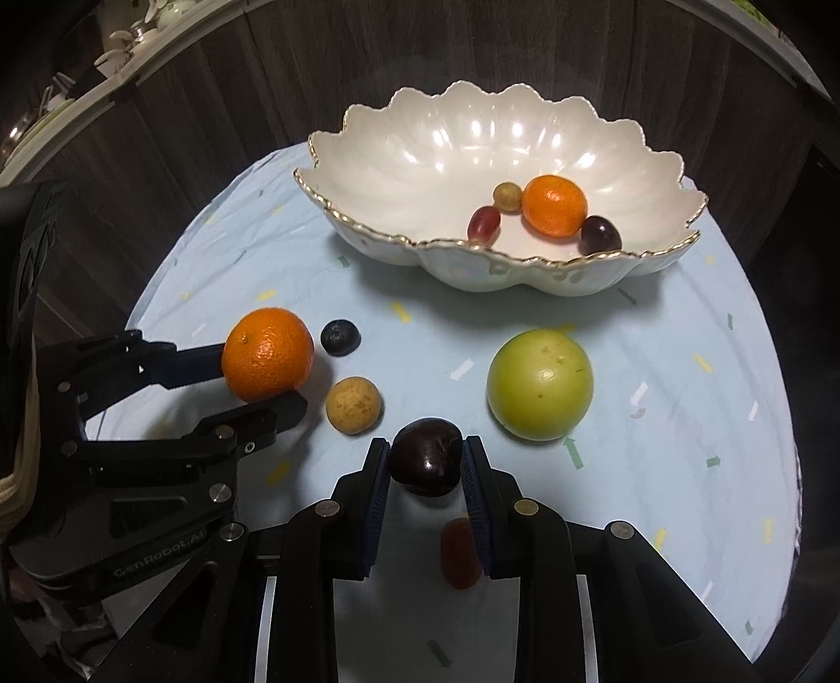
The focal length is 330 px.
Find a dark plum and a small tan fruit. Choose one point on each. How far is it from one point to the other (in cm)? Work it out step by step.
Dark plum: pixel (427, 464), depth ≈ 10.7 cm
Small tan fruit: pixel (353, 406), depth ≈ 14.2 cm
Difference in the image plane ≈ 3.6 cm
Depth difference = 14.2 - 10.7 = 3.5 cm
Straight-line distance = √(difference in the image plane² + depth difference²) = √(3.6² + 3.5²) = 5.0 cm
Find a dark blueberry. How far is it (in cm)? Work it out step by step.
Location: (340, 338)
Edge pixels: (323, 347), (357, 328)
Size in pixels = √((357 - 323)² + (347 - 328)²) = 39 px
Actual size ≈ 2.2 cm
Depth = focal length · actual size / size in pixels = 330 · 2.2 / 39 = 18.6 cm
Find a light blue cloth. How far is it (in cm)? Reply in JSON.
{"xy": [683, 421], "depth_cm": 13.2}
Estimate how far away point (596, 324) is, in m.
0.168
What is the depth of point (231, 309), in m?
0.202
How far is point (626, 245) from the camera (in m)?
0.177
